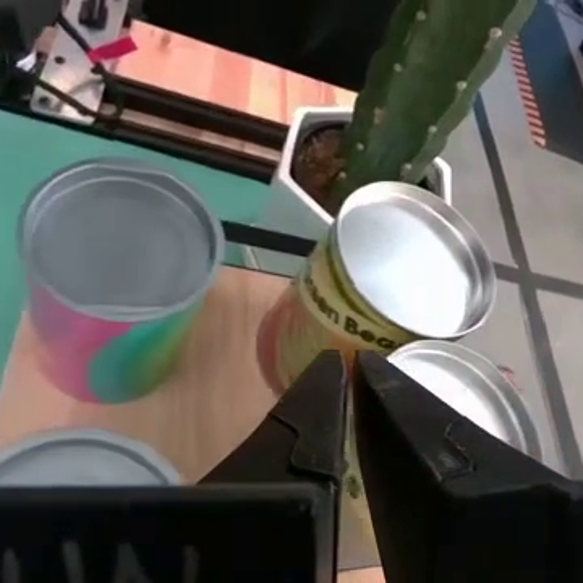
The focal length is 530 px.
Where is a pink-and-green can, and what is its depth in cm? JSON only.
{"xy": [119, 292], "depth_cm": 16.6}
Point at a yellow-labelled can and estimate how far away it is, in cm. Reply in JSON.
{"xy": [384, 300], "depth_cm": 18.1}
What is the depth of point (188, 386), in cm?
24.3
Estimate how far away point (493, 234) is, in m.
1.996
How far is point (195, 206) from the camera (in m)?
0.192
